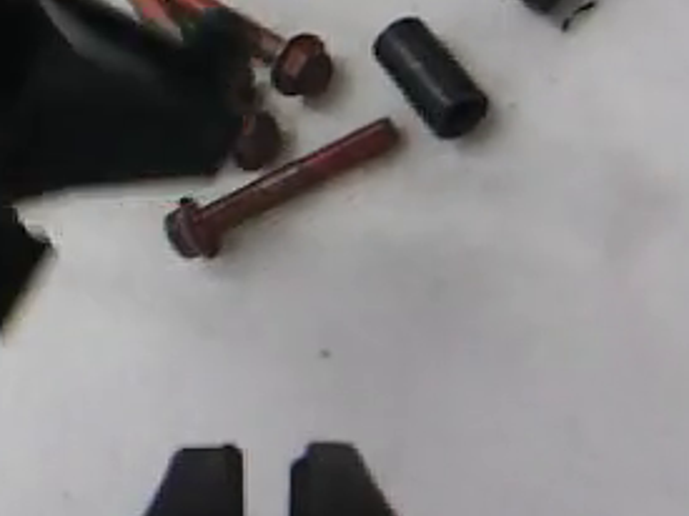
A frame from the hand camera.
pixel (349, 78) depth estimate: 15in
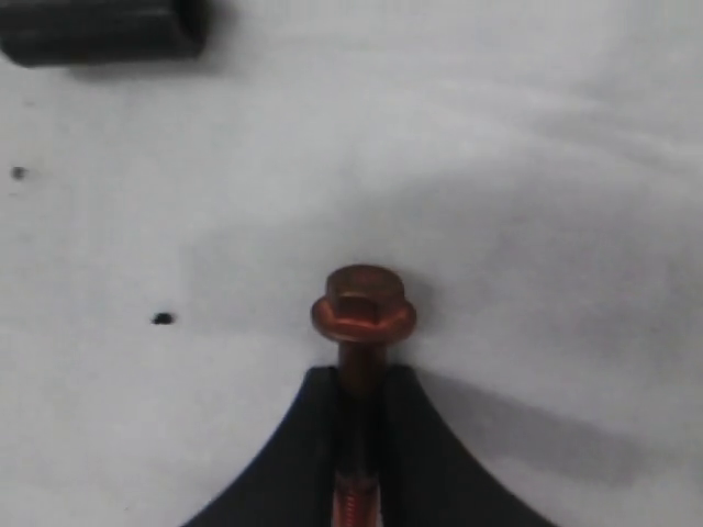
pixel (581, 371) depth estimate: 4in
